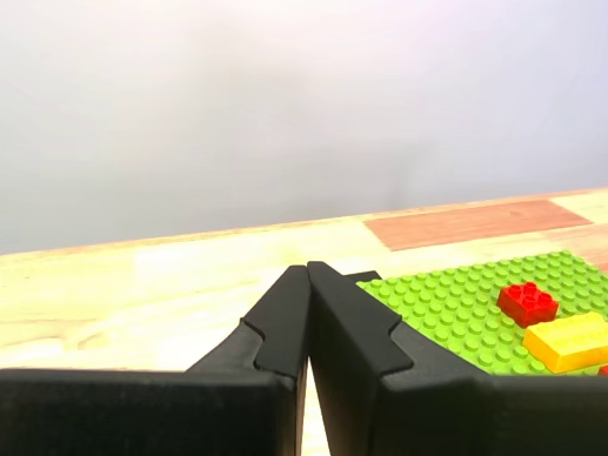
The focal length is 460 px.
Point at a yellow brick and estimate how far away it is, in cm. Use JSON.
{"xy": [578, 341], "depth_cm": 33.3}
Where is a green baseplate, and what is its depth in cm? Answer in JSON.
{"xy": [447, 304], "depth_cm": 40.5}
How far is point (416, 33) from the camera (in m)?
1.053
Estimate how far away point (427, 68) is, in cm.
109.5
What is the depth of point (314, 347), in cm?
9.1
